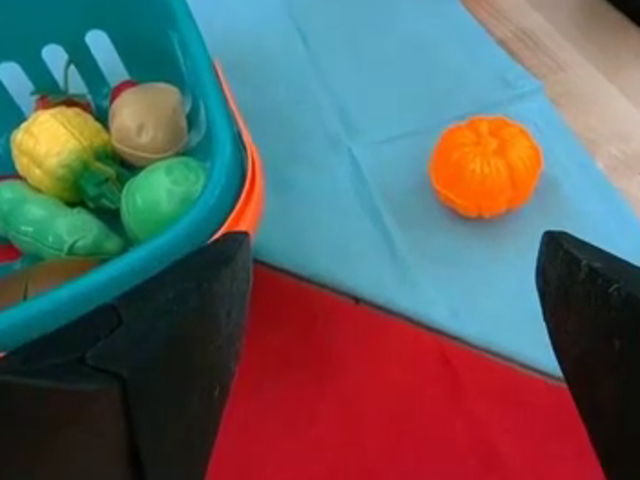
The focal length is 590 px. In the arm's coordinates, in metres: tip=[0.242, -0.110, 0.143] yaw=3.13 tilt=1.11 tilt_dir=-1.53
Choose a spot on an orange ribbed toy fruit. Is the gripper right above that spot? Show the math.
Orange ribbed toy fruit: at (487, 156)
Going straight down, the gripper lands: below the image
Offset right in the image ≈ 0.043 m
Offset up in the image ≈ 0.127 m
Image right, in the arm's axes = (cos(yaw), sin(yaw)) = (cos(3.13), sin(3.13)) = (-1.000, 0.012)
Image up, in the arm's axes = (-sin(yaw), cos(yaw)) = (-0.012, -1.000)
Move = offset right · image right + offset up · image up = 0.043 · (-1.000, 0.012) + 0.127 · (-0.012, -1.000) = (-0.045, -0.126) m
Target = tip + move = (0.242, -0.110) + (-0.045, -0.126) = (0.197, -0.236) m
Length of the move = √((-0.045)² + (-0.126)²) = 0.134 m
Lined up (within 0.02 m)? 0.134 ≥ 0.02, so no
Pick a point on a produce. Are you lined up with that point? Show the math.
Produce: at (163, 190)
Going straight down, the gripper lands: below the image
Offset right in the image ≈ -0.106 m
Offset up in the image ≈ 0.113 m
Image right, in the arm's axes = (cos(yaw), sin(yaw)) = (cos(3.13), sin(3.13)) = (-1.000, 0.012)
Image up, in the arm's axes = (-sin(yaw), cos(yaw)) = (-0.012, -1.000)
Move = offset right · image right + offset up · image up = -0.106 · (-1.000, 0.012) + 0.113 · (-0.012, -1.000) = (0.105, -0.114) m
Target = tip + move = (0.242, -0.110) + (0.105, -0.114) = (0.347, -0.224) m
Length of the move = √(0.105² + (-0.114)²) = 0.155 m
Lined up (within 0.02 m)? 0.155 ≥ 0.02, so no
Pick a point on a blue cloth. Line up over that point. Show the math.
Blue cloth: at (358, 53)
Going straight down, the gripper lands: below the image
Offset right in the image ≈ -0.019 m
Offset up in the image ≈ 0.255 m
Image right, in the arm's axes = (cos(yaw), sin(yaw)) = (cos(3.13), sin(3.13)) = (-1.000, 0.012)
Image up, in the arm's axes = (-sin(yaw), cos(yaw)) = (-0.012, -1.000)
Move = offset right · image right + offset up · image up = -0.019 · (-1.000, 0.012) + 0.255 · (-0.012, -1.000) = (0.016, -0.255) m
Target = tip + move = (0.242, -0.110) + (0.016, -0.255) = (0.258, -0.365) m
Length of the move = √(0.016² + (-0.255)²) = 0.256 m
Lined up before the move (within 0.02 m)? 0.256 ≥ 0.02, so no
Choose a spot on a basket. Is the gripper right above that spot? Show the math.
Basket: at (81, 26)
Going straight down, the gripper lands: below the image
Offset right in the image ≈ -0.180 m
Offset up in the image ≈ 0.239 m
Image right, in the arm's axes = (cos(yaw), sin(yaw)) = (cos(3.13), sin(3.13)) = (-1.000, 0.012)
Image up, in the arm's axes = (-sin(yaw), cos(yaw)) = (-0.012, -1.000)
Move = offset right · image right + offset up · image up = -0.180 · (-1.000, 0.012) + 0.239 · (-0.012, -1.000) = (0.177, -0.241) m
Target = tip + move = (0.242, -0.110) + (0.177, -0.241) = (0.419, -0.351) m
Length of the move = √(0.177² + (-0.241)²) = 0.299 m
Lined up (within 0.02 m)? 0.299 ≥ 0.02, so no
